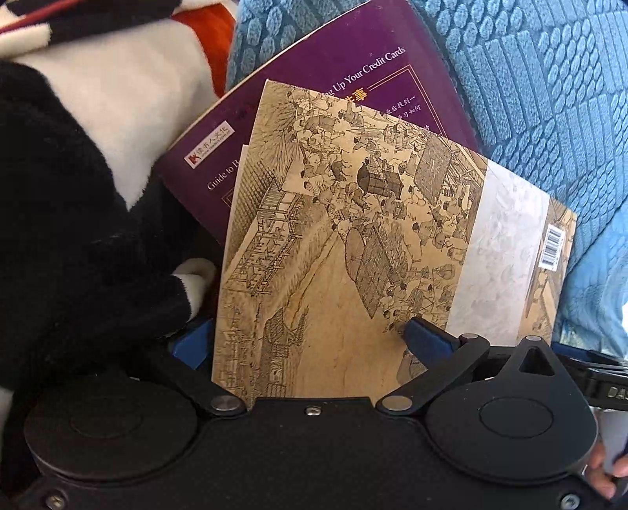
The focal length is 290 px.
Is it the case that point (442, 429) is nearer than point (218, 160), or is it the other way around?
point (442, 429)

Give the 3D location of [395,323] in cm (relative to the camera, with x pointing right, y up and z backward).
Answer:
(3.7, -3.5, -12.4)

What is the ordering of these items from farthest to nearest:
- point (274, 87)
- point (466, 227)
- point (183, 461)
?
point (466, 227), point (274, 87), point (183, 461)

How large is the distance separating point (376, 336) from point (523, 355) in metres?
0.065

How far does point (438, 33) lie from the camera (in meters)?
0.128

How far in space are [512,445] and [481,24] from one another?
203mm

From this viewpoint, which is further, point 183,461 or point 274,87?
point 274,87

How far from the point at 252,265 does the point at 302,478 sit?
0.274 feet

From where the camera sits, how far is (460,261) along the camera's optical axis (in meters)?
0.129

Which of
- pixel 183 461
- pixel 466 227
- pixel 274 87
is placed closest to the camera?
pixel 183 461

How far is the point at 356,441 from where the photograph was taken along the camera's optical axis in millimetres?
49

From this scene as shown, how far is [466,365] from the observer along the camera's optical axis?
0.243 ft

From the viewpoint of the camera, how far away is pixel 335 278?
0.120 metres

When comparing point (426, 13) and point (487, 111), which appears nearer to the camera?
point (426, 13)

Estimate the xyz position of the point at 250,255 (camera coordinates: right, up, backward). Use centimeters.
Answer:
(-2.5, -0.4, -11.2)

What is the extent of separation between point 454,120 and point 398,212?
83 millimetres

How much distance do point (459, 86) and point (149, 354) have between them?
0.210m

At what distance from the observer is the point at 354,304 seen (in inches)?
4.79

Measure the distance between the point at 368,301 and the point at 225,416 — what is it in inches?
3.19

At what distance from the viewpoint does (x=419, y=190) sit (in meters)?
0.124

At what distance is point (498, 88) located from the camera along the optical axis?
14.0 centimetres

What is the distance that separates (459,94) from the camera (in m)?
0.151

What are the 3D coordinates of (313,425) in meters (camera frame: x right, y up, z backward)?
(0.000, -0.039, -0.055)
